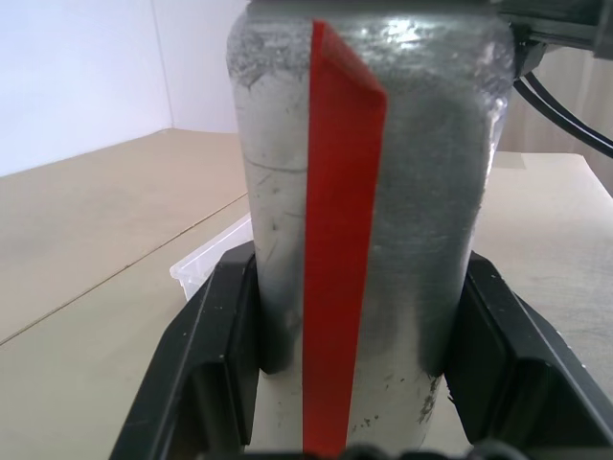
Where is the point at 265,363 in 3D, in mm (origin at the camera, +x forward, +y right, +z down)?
(78, -10, 28)

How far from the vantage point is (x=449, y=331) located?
0.237 ft

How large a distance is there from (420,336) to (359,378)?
0.046 feet

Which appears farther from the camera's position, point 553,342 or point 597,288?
point 597,288

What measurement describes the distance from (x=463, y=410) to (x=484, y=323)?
2.1 centimetres

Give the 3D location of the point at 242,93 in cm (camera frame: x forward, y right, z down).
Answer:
(6.1, -1.2, -2.2)

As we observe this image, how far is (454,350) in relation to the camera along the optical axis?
7.5cm

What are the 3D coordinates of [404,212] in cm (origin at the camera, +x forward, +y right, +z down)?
(5.7, 1.4, -0.2)

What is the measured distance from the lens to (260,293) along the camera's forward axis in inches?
2.92

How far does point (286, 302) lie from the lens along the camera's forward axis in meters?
0.067

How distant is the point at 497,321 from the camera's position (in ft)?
0.205

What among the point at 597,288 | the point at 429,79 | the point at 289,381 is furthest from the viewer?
the point at 597,288

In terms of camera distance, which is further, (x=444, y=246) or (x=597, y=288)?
(x=597, y=288)

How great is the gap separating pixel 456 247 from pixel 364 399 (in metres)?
0.035

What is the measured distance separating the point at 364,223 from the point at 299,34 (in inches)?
1.19

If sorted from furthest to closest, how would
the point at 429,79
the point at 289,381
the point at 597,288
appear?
the point at 597,288 > the point at 289,381 > the point at 429,79

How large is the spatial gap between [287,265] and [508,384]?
0.135ft

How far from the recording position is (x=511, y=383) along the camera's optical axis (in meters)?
0.060

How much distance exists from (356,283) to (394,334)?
1.3 cm

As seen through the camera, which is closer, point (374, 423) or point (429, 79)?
point (429, 79)

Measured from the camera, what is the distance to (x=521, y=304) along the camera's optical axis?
0.067 metres

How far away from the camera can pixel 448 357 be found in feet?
0.253

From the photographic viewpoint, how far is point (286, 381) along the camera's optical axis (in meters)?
0.076
